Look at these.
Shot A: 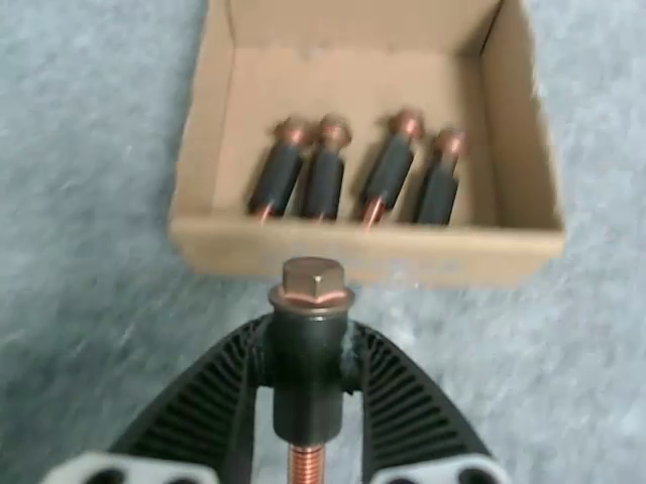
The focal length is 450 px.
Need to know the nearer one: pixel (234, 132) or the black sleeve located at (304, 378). black sleeve located at (304, 378)
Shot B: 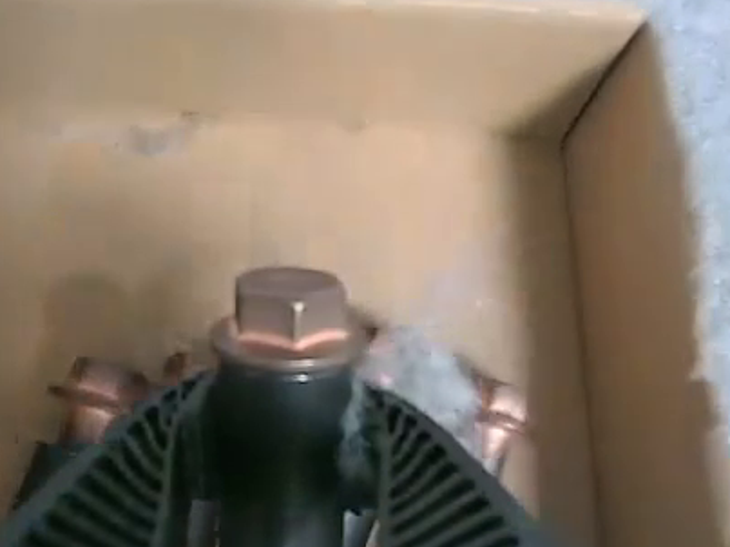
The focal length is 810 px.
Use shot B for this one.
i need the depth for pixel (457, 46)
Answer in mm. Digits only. 176
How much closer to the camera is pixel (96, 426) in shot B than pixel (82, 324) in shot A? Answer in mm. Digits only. 43
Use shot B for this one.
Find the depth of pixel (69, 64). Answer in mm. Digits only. 180
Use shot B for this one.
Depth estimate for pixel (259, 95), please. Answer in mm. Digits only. 195
